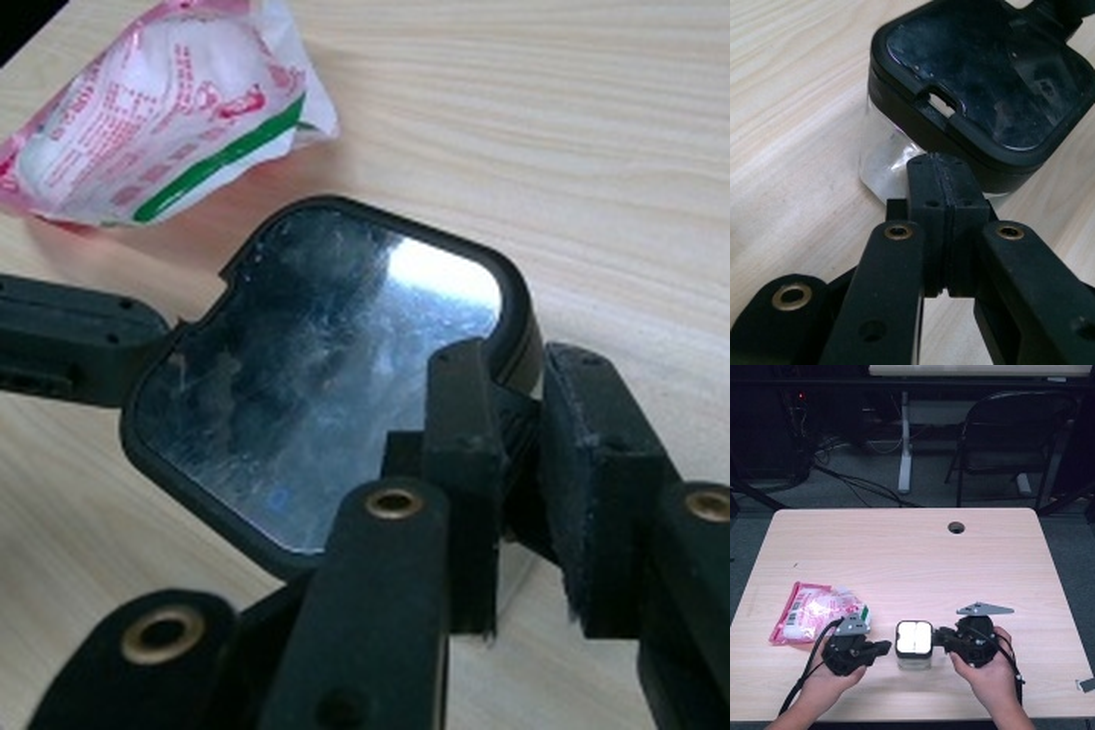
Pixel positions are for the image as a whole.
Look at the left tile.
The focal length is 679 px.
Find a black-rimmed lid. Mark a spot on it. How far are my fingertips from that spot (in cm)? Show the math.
Where the fingertips would meet: pixel (507, 407), depth ≈ 11.2 cm
Black-rimmed lid: pixel (309, 370), depth ≈ 12.1 cm
Forward = object depth − fingertip depth = 12.1 − 11.2 = 0.9 cm
Right of the fingertips ≈ -3.4 cm
Down from the fingertips ≈ -0.6 cm
Total distance = √(forward² + right² + down²) = √(0.9² + (-3.4)² + (-0.6)²) = 3.6 cm
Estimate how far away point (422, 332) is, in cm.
11.4
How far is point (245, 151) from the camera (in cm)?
23.4
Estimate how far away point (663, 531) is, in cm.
7.0
